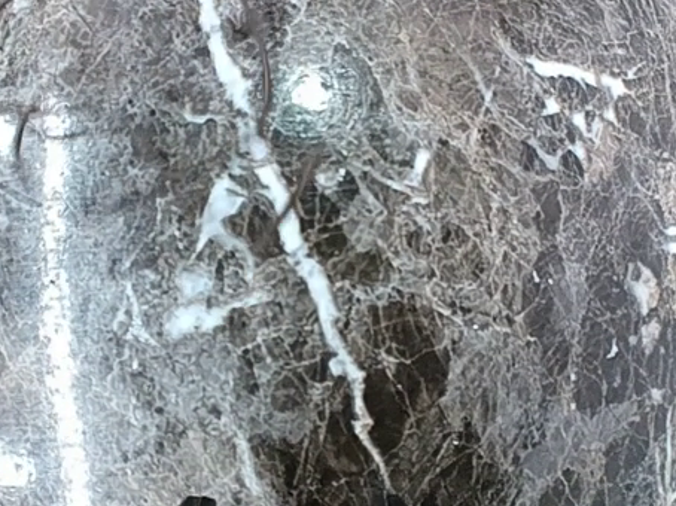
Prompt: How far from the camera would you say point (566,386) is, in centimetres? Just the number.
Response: 13.6

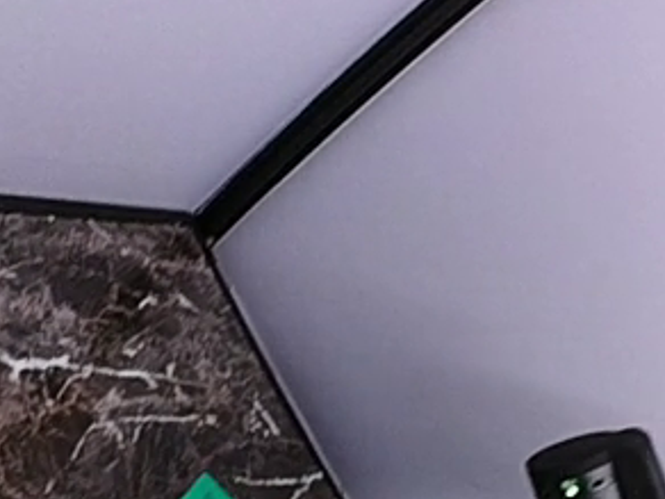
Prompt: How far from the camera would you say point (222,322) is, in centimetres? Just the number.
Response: 76.9

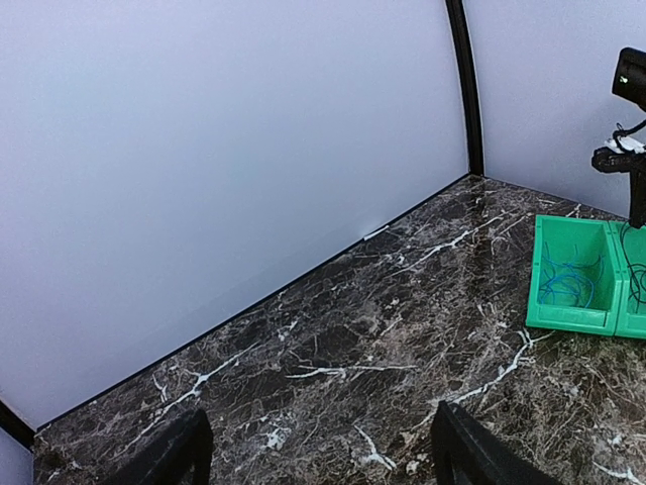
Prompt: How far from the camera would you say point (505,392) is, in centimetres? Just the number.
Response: 32.6

